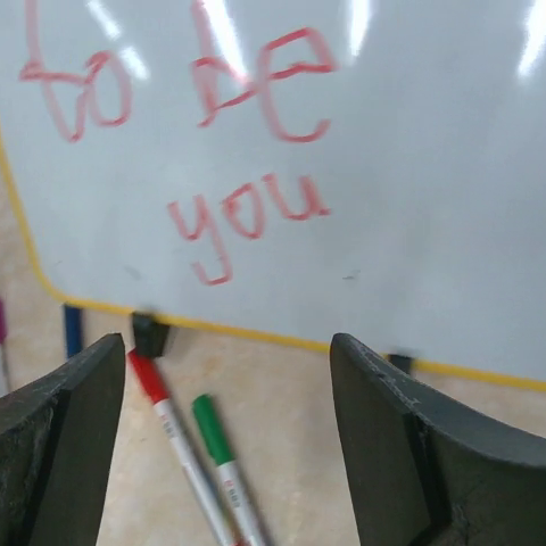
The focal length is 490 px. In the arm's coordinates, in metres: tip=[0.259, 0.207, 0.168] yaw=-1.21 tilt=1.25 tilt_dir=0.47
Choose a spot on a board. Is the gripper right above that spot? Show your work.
Board: pixel (414, 175)
Going straight down, the gripper lands at: (312, 401)
Gap right in the image ≈ 0.063 m
Gap up in the image ≈ 0.080 m
Image right, in the arm's axes = (cos(yaw), sin(yaw)) = (cos(-1.21), sin(-1.21)) = (0.353, -0.936)
Image up, in the arm's axes = (-sin(yaw), cos(yaw)) = (0.936, 0.353)
Move = gap right · image right + gap up · image up = 0.063 · (0.353, -0.936) + 0.080 · (0.936, 0.353) = (0.097, -0.031) m
Goal = tip + move = (0.259, 0.207) + (0.097, -0.031) = (0.356, 0.176) m
Length of the move = √(0.097² + (-0.031)²) = 0.102 m
Lined up (within 0.02 m)? 0.102 ≥ 0.02, so no
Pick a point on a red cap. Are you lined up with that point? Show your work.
Red cap: pixel (143, 366)
Going straight down, the gripper lands at: (312, 401)
Gap right in the image ≈ -0.107 m
Gap up in the image ≈ 0.023 m
Image right, in the arm's axes = (cos(yaw), sin(yaw)) = (cos(-1.21), sin(-1.21)) = (0.353, -0.936)
Image up, in the arm's axes = (-sin(yaw), cos(yaw)) = (0.936, 0.353)
Move = gap right · image right + gap up · image up = -0.107 · (0.353, -0.936) + 0.023 · (0.936, 0.353) = (-0.016, 0.108) m
Goal = tip + move = (0.259, 0.207) + (-0.016, 0.108) = (0.243, 0.315) m
Length of the move = √((-0.016)² + 0.108²) = 0.109 m
Lined up (within 0.02 m)? 0.109 ≥ 0.02, so no
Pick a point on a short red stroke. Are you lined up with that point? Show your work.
Short red stroke: pixel (102, 59)
Going straight down, the gripper lands at: (312, 401)
Gap right in the image ≈ -0.072 m
Gap up in the image ≈ 0.147 m
Image right, in the arm's axes = (cos(yaw), sin(yaw)) = (cos(-1.21), sin(-1.21)) = (0.353, -0.936)
Image up, in the arm's axes = (-sin(yaw), cos(yaw)) = (0.936, 0.353)
Move = gap right · image right + gap up · image up = -0.072 · (0.353, -0.936) + 0.147 · (0.936, 0.353) = (0.112, 0.119) m
Goal = tip + move = (0.259, 0.207) + (0.112, 0.119) = (0.371, 0.326) m
Length of the move = √(0.112² + 0.119²) = 0.163 m
Lined up (within 0.02 m)? 0.163 ≥ 0.02, so no
